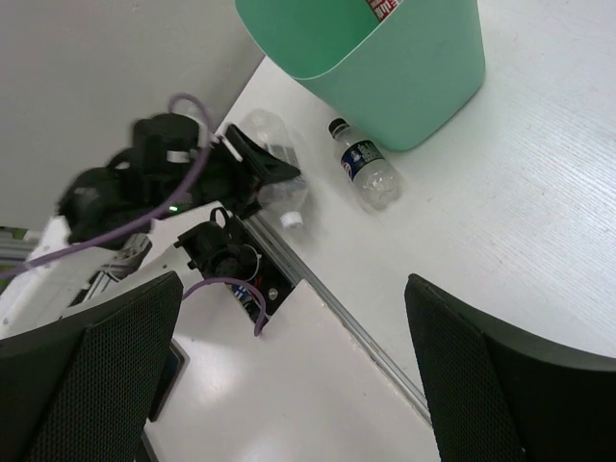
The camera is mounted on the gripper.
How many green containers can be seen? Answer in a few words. One green container
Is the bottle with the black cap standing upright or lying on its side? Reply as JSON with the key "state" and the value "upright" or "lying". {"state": "lying"}
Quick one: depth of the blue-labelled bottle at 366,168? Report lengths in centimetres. Roughly 53.1 cm
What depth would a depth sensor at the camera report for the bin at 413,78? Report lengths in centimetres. Roughly 40.2 cm
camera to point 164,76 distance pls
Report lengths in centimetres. Roughly 69.3 cm
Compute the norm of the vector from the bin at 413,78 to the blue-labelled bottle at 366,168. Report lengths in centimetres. Roughly 15.2 cm
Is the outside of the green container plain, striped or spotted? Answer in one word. Plain
